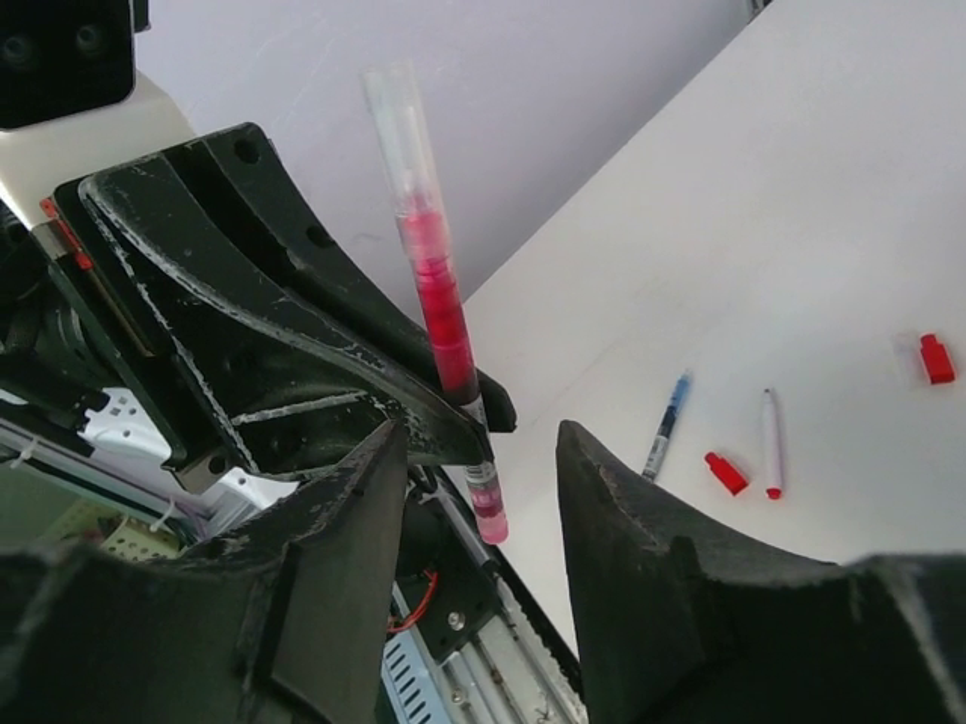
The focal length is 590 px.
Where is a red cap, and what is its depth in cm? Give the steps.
Position in the image: (722, 468)
Opposite edges: (707, 454), (742, 489)
Span in pixels = √((742 - 707)² + (489 - 454)²) = 49 px
Actual span ≈ 3.4 cm
Distance = focal length × actual span / span in pixels = 590 × 3.4 / 49 = 40.9 cm
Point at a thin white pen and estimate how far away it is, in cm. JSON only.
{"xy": [770, 406], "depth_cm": 42.8}
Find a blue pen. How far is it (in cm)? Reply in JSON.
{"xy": [661, 438], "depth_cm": 45.9}
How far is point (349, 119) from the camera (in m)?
0.635
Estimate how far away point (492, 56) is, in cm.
67.3
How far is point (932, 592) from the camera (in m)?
0.033
